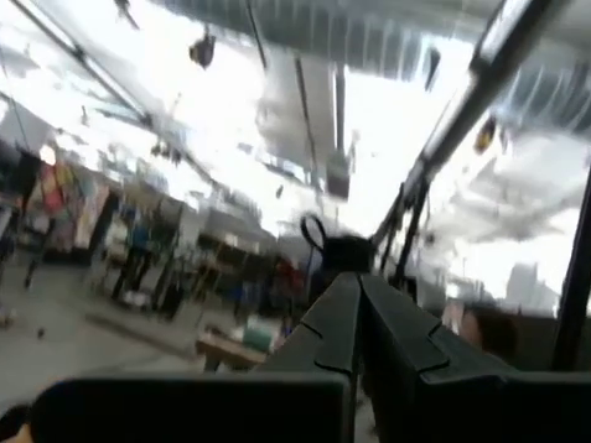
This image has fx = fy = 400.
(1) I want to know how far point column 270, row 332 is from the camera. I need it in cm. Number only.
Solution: 218.5
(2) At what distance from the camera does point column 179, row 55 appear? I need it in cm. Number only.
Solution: 328.8
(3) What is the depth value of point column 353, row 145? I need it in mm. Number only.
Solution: 3673
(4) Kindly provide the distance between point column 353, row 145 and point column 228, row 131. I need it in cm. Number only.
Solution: 140.2
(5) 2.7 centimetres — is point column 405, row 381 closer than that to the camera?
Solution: no
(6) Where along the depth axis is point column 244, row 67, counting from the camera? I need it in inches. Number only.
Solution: 125.0
